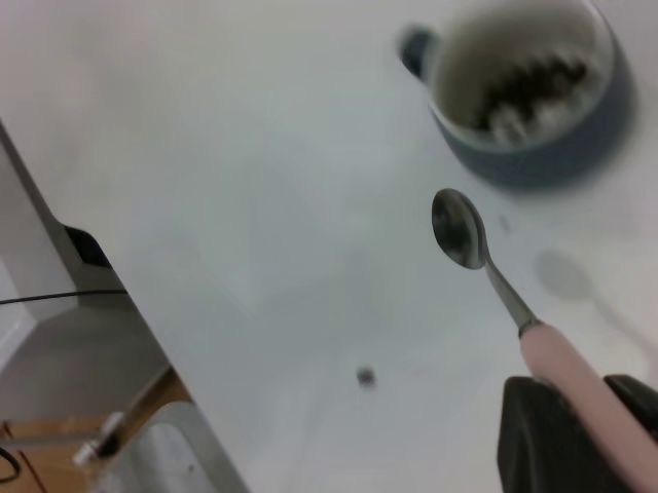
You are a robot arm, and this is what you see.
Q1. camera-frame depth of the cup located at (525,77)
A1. It's about 309 mm away.

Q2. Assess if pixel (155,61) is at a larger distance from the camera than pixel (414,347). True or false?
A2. True

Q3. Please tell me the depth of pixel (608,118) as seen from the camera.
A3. About 337 mm from the camera.

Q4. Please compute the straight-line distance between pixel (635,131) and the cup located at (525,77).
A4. Estimated: 70 mm.

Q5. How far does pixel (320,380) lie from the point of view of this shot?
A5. 402 mm or so.

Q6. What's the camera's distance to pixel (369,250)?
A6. Roughly 397 mm from the viewpoint.

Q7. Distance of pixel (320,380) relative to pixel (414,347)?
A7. About 69 mm apart.

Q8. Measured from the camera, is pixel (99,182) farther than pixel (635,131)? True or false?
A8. True

